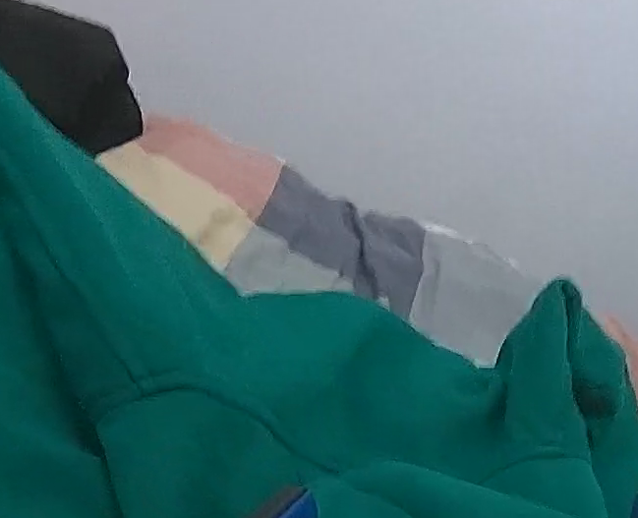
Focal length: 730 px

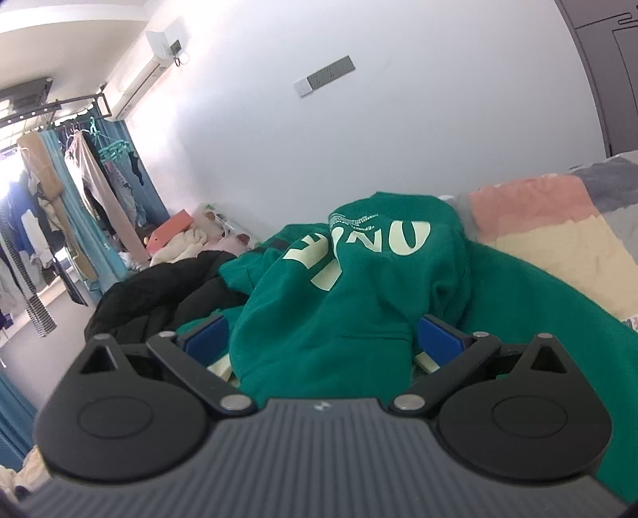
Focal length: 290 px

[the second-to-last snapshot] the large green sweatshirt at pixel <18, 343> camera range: 11 inches
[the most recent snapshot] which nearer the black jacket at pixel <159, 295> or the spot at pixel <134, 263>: the black jacket at pixel <159, 295>
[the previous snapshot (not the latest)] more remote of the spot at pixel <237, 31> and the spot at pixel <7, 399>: the spot at pixel <237, 31>
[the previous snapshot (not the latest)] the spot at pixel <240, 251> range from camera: 21 inches
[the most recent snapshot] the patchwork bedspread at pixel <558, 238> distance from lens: 13 inches
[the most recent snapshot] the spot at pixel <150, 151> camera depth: 79 inches
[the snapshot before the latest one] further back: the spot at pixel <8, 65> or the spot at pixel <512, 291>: the spot at pixel <512, 291>
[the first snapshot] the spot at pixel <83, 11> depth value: 61 inches
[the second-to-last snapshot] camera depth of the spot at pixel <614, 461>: 16 inches
